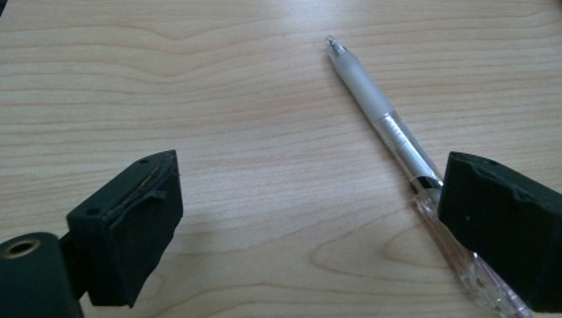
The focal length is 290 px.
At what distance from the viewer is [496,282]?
10.2 centimetres

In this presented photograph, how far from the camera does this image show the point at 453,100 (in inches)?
5.71

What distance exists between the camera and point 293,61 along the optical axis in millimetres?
149

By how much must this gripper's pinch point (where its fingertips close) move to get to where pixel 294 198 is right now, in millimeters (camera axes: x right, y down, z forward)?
(-4, 8, 5)

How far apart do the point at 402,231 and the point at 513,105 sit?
0.313 ft

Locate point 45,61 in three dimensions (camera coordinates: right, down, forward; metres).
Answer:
(-0.115, -0.048, 0.140)

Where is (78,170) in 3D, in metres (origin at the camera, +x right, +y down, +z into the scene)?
(-0.084, 0.005, 0.118)

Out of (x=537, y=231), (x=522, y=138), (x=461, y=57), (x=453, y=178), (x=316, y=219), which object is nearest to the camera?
(x=537, y=231)

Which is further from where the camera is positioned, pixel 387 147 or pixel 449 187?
pixel 387 147

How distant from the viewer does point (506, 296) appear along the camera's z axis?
0.329ft

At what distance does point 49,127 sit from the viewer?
0.12m

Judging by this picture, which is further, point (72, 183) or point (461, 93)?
point (461, 93)

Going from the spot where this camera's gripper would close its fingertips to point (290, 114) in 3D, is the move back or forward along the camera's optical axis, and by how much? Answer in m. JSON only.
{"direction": "forward", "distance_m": 0.022}

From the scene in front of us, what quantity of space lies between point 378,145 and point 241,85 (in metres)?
0.07

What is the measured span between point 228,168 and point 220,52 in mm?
66

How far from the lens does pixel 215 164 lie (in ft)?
0.40

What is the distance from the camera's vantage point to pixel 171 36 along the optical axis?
0.15 metres

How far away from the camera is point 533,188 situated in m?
0.07

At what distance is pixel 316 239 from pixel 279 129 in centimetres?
5.1

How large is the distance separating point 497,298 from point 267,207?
8.9cm

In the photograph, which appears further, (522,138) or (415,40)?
(415,40)

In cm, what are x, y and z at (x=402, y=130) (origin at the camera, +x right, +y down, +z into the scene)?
(5.2, -1.2, 12.4)

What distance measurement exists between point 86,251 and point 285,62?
120 millimetres

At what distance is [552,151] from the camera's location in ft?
0.44

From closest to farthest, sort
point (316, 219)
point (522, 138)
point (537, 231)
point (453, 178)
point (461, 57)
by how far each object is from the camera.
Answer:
point (537, 231) < point (453, 178) < point (316, 219) < point (522, 138) < point (461, 57)

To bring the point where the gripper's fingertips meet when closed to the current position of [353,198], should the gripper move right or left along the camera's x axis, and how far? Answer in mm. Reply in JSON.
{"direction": "right", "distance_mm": 20}

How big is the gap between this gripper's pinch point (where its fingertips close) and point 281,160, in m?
0.02
